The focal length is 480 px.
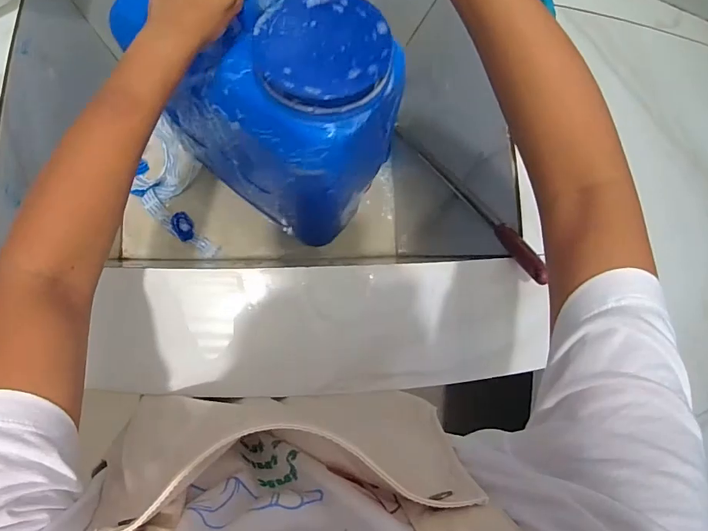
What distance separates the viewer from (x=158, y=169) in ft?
2.645

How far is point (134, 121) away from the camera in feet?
0.927

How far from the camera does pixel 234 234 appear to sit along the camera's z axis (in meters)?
0.850

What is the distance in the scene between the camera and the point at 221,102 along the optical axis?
0.419 metres

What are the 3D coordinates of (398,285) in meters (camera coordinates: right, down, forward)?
(0.045, 0.020, 0.479)

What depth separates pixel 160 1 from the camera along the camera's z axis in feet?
1.052

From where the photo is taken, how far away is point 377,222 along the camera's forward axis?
901 mm

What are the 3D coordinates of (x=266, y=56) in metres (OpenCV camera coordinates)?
(-0.068, -0.172, 0.359)

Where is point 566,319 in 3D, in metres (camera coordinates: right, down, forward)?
(0.114, 0.032, 0.234)

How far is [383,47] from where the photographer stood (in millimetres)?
364

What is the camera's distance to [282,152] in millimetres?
417

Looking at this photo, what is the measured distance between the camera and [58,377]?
0.209 meters
